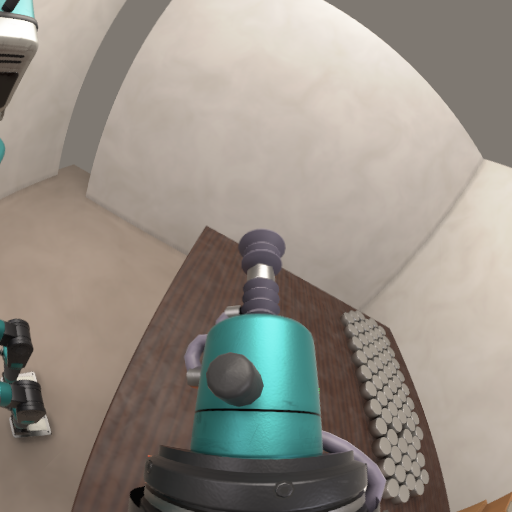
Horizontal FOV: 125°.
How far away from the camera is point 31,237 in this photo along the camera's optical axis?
42.94 inches

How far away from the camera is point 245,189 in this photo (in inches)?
65.97

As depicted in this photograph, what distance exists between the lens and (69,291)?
1.07 meters

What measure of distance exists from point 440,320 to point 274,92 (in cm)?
198.5

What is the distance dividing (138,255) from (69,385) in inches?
43.20

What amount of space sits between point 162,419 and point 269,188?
1569 millimetres

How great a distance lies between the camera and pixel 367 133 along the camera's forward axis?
1398mm

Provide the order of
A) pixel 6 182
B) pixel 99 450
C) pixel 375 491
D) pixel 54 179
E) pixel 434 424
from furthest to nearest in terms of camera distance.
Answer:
pixel 54 179, pixel 6 182, pixel 434 424, pixel 99 450, pixel 375 491

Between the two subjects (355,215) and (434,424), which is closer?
(434,424)

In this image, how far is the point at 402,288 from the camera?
1.81 m

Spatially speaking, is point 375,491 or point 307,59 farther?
point 307,59

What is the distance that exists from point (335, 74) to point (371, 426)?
1.90m

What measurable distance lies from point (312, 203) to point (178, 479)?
5.838ft

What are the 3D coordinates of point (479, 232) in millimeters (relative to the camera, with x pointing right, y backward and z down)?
(1722, -1226, -181)

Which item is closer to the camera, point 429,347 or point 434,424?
point 434,424

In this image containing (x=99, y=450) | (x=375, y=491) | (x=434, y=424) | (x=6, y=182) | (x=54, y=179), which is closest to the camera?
(x=375, y=491)

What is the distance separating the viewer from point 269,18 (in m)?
1.02

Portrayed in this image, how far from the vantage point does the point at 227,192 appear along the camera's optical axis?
1.69m

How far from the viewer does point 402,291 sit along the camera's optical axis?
1.80m

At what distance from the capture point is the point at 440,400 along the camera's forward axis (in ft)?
3.18

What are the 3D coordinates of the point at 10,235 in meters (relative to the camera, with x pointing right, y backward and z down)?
(-1.666, -0.967, -0.139)

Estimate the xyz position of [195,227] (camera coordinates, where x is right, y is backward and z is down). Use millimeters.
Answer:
(-488, -1848, -230)

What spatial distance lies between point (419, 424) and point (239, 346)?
1.15m
